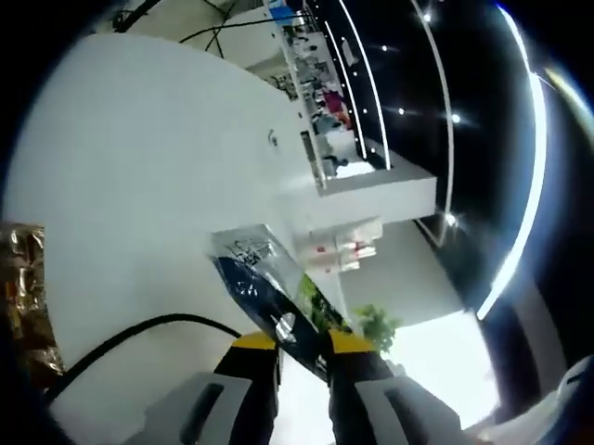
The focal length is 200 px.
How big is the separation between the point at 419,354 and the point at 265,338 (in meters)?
2.68

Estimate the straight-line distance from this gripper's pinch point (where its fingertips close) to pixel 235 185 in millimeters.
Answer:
157

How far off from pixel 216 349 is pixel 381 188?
9.366 ft

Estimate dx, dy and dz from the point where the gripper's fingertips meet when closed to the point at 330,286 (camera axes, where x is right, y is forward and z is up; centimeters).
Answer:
(11.5, 74.4, -15.2)

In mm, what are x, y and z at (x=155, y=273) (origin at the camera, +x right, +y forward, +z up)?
(-87, 88, -18)

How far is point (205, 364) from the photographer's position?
10.4 cm

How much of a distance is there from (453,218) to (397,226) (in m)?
1.30

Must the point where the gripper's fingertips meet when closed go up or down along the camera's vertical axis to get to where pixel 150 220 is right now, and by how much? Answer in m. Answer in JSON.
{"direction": "up", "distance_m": 0.064}

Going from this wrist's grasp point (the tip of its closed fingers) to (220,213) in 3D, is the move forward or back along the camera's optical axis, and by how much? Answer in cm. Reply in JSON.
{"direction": "forward", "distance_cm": 4.4}

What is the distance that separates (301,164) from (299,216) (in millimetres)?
314

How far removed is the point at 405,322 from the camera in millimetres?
2277

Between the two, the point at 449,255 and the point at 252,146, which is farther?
the point at 449,255

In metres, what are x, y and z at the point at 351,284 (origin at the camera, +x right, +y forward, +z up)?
(0.698, 2.938, -0.651)

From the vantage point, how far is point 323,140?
3.49 metres

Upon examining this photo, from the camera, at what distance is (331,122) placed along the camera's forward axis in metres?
3.70

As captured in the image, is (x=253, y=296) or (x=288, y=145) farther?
(x=288, y=145)

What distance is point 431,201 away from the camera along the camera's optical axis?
8.615ft

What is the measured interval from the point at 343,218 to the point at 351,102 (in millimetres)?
4040

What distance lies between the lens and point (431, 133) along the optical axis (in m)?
2.40

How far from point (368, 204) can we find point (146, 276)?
114.32 inches

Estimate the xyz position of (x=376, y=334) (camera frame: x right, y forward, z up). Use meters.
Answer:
(0.430, 1.057, -0.564)

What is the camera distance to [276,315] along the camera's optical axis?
0.283ft

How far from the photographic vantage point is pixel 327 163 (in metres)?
3.84

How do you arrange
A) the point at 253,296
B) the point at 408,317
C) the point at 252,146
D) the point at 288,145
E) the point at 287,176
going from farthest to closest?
the point at 408,317
the point at 288,145
the point at 287,176
the point at 252,146
the point at 253,296

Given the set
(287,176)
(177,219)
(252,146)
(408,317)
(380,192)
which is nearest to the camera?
(177,219)

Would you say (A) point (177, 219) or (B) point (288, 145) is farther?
(B) point (288, 145)

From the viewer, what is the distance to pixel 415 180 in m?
2.48
